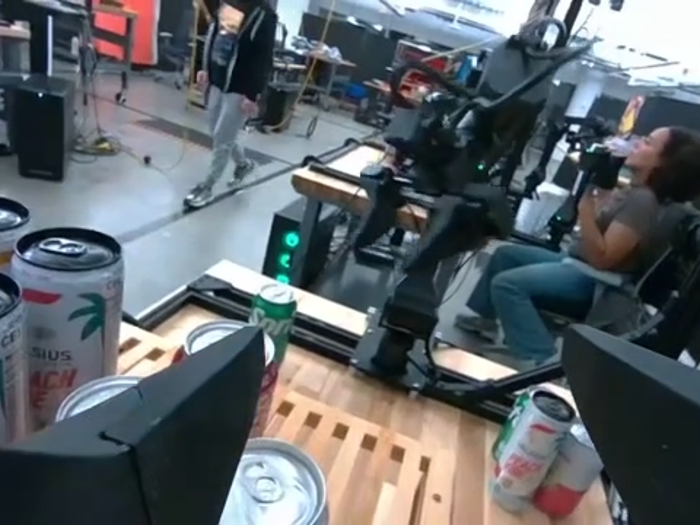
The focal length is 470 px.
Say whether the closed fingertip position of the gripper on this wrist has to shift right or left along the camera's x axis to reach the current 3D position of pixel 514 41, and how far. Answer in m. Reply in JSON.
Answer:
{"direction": "right", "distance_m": 0.135}

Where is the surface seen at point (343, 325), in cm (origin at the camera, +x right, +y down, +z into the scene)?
(-1.1, 12.0, 89.8)

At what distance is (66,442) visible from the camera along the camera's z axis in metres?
0.06

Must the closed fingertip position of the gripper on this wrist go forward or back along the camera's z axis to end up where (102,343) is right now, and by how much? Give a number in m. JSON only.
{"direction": "forward", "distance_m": 0.188}

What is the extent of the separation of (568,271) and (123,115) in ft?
15.94

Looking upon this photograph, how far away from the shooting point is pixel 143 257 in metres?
2.73

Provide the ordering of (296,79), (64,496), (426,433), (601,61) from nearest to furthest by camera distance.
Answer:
(64,496)
(426,433)
(601,61)
(296,79)

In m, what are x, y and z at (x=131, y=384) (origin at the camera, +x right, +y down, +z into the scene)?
(-0.111, 0.062, 0.246)

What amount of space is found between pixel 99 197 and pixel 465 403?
3.21 m

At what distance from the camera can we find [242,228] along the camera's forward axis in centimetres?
341.5

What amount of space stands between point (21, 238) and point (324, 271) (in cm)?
247.0

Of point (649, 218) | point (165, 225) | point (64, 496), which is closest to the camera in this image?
point (64, 496)

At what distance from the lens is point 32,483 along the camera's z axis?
1.77 inches

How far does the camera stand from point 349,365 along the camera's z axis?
31.62 inches

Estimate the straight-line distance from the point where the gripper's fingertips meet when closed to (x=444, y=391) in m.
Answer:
0.70

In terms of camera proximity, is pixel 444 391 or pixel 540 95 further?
pixel 444 391

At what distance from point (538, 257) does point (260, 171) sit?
3.28 metres

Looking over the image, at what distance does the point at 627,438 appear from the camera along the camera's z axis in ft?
0.27

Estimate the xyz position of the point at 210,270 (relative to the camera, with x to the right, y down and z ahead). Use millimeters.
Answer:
(-274, 16, 950)

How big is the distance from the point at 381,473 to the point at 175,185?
12.386 feet

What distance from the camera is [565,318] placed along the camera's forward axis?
6.921 ft

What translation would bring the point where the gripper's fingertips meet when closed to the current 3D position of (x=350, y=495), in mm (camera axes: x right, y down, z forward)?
(-15, 163, 261)

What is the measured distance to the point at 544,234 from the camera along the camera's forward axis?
2.06 meters

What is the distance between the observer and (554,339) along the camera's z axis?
7.034 ft

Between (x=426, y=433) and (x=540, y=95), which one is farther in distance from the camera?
(x=426, y=433)

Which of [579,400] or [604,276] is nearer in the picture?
[579,400]

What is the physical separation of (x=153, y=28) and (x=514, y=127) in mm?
6499
